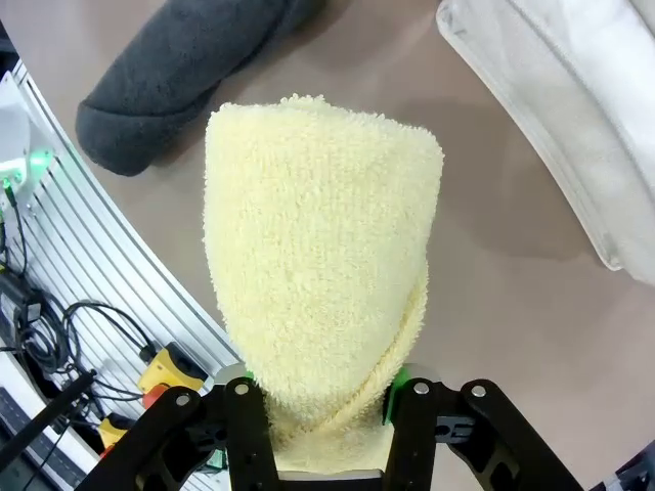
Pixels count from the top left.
viewer distance to the spot at pixel (x=345, y=25) - 25.9 centimeters
depth to the spot at pixel (x=398, y=174) - 9.1 centimeters
straight-line distance the spot at pixel (x=174, y=94) to the spot at pixel (x=476, y=102) - 22.9 centimeters
depth to the spot at pixel (x=625, y=108) - 14.6 centimeters
sensor-to-spot at pixel (x=492, y=93) distance - 25.8 centimeters
the spot at pixel (x=174, y=94) depth estimate - 23.1 centimeters
sensor-to-spot at pixel (x=241, y=307) distance - 10.3 centimeters
measured depth of the spot at pixel (x=476, y=102) - 26.3 centimeters
